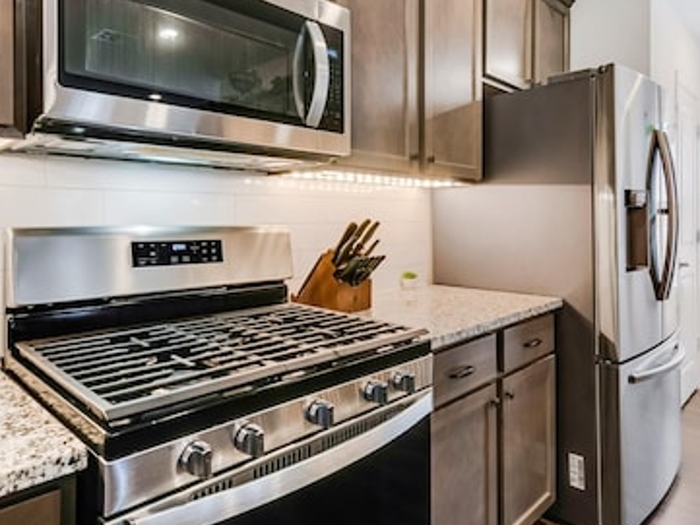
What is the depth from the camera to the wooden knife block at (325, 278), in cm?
180.8
